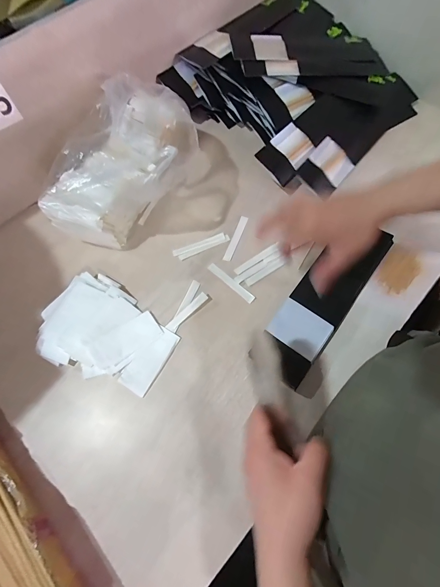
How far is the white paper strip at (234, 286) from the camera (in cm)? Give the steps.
Edge pixels: (209, 265), (253, 301)
Real span ≈ 9.1 cm
Apparent span = √((253 − 209)² + (301 − 265)²) = 57 px
Focal length ≈ 280 px
Distance from the camera = focal length × real span / apparent span = 280 × 9.1 / 57 = 44.7 cm
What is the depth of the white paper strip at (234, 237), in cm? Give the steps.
Edge pixels: (245, 216), (225, 261)
Real span ≈ 8.3 cm
Apparent span = √((245 − 225)² + (261 − 216)²) = 49 px
Distance from the camera = focal length × real span / apparent span = 280 × 8.3 / 49 = 47.4 cm
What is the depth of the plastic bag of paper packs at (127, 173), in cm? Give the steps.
Edge pixels: (167, 87), (74, 236)
Real span ≈ 28.6 cm
Apparent span = √((167 − 74)² + (236 − 87)²) = 176 px
Distance from the camera = focal length × real span / apparent span = 280 × 28.6 / 176 = 45.5 cm
